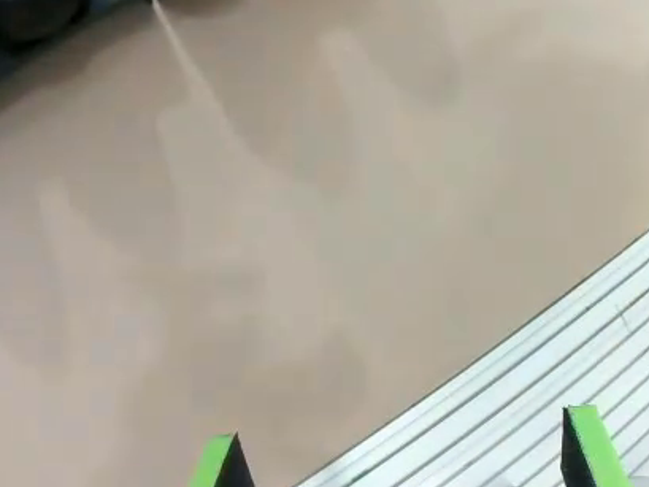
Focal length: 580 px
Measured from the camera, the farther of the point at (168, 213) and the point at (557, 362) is the point at (557, 362).
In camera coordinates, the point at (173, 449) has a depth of 382 millimetres.
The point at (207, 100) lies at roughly 403 millimetres from the camera.
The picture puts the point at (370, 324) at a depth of 410 millimetres.
